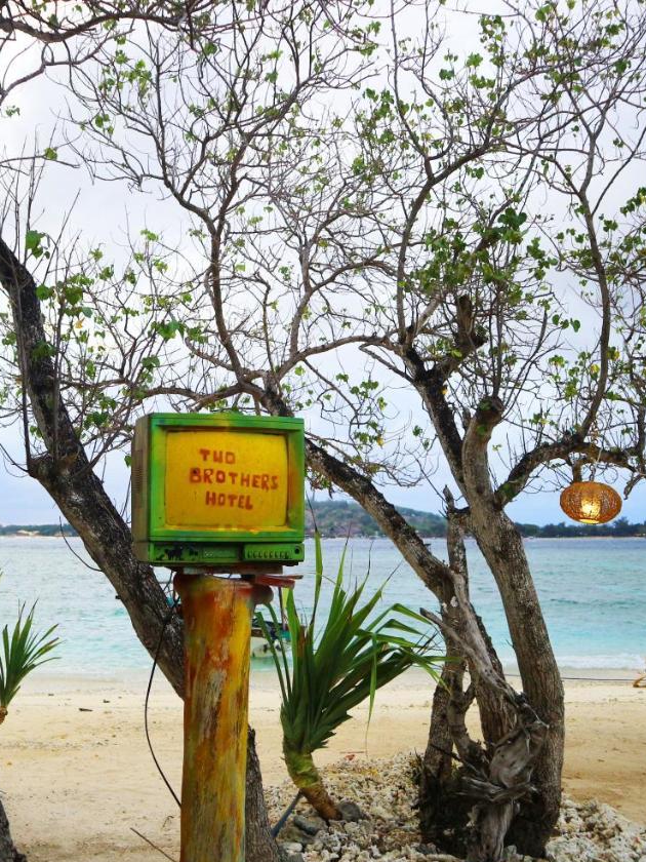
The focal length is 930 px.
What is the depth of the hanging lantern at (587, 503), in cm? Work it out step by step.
Edge pixels: (559, 502), (622, 502)
Actual size ~ 37.5 cm
Size in pixels = 622 - 559 = 63 px
Depth = focal length * actual size / size in pixels = 930 * 37.5 / 63 = 553.6 cm
